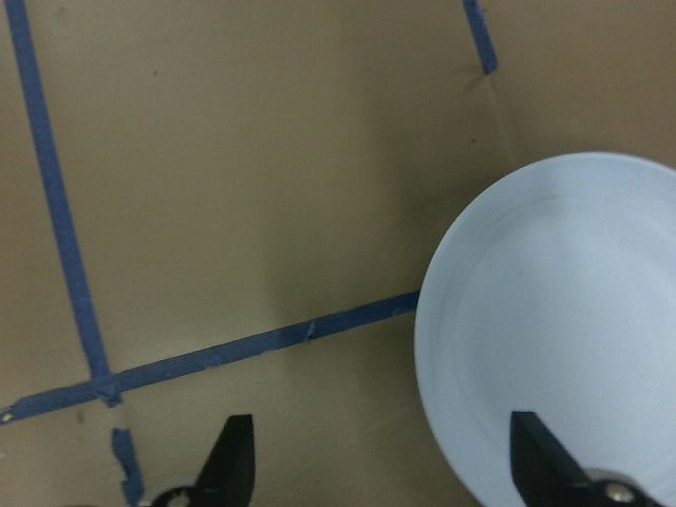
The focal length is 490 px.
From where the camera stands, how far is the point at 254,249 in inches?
10.20

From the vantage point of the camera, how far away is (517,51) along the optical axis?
263 millimetres

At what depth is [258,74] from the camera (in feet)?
0.848

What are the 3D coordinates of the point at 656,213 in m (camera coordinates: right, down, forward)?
(0.166, -0.020, 0.257)

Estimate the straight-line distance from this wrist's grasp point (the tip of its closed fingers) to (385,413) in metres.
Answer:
0.107

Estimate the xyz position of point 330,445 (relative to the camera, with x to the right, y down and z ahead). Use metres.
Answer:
(-0.007, 0.103, 0.262)

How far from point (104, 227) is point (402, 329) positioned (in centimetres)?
16.7

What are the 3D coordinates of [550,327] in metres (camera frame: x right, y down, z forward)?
(0.110, 0.040, 0.259)

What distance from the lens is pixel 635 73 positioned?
0.265 meters

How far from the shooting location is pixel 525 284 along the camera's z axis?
0.258 m

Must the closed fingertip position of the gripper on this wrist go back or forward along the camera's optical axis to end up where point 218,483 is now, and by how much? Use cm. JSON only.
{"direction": "back", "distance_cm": 4.8}

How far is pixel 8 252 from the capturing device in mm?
254

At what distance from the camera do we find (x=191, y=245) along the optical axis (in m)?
0.258

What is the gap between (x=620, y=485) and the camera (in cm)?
10.5

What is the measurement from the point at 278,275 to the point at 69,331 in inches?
4.44

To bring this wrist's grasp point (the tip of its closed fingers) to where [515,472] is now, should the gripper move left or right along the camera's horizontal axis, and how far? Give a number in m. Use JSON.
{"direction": "right", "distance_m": 0.040}

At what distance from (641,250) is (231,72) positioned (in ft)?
0.784

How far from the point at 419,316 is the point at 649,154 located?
0.158 metres

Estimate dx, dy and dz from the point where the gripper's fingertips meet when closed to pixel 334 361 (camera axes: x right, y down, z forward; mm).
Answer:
(-16, 0, 101)

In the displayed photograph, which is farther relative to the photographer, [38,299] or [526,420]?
[38,299]

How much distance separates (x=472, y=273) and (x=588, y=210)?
6.9 cm

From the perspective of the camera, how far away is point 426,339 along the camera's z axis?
0.784 feet

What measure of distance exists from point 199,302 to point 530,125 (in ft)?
0.661

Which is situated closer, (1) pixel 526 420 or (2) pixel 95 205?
(1) pixel 526 420

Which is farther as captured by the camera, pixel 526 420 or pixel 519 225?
pixel 519 225
